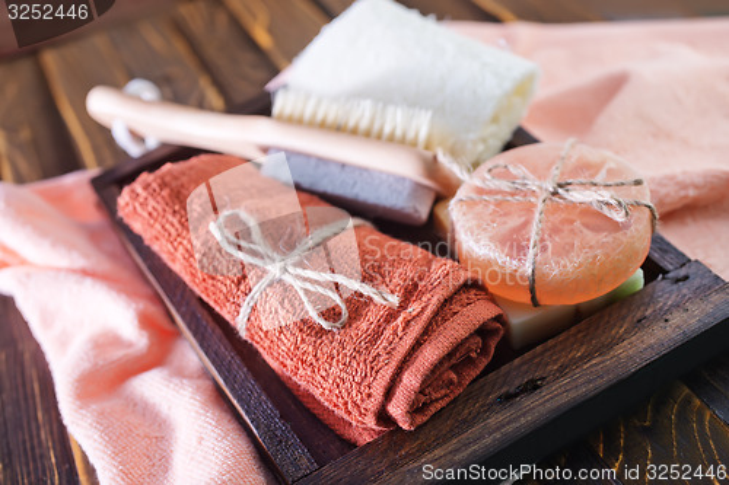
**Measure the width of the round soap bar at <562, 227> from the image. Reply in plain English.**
To fit around the round soap bar at <562, 227>, the fingers should spread 6.9 cm.

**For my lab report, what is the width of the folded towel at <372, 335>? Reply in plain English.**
The width of the folded towel at <372, 335> is 6.0 cm.

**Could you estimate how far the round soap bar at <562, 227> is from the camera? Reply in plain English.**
The estimated depth of the round soap bar at <562, 227> from the camera is 35.9 cm.

